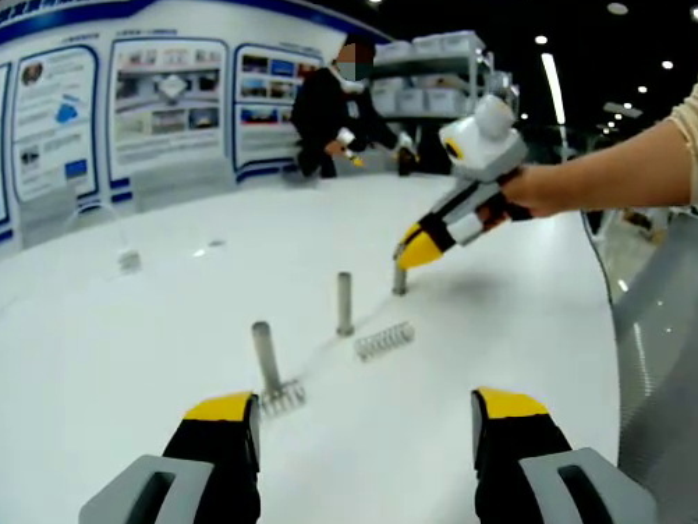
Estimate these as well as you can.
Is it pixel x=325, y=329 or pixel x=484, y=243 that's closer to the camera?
pixel x=325, y=329
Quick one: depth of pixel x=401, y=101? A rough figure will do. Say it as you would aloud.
ninety-nine inches
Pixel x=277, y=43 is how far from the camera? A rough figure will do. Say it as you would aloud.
eighty inches
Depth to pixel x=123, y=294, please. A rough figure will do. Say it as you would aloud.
twelve inches
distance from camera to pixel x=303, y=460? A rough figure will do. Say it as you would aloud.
six inches
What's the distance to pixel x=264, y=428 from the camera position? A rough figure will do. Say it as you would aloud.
six inches
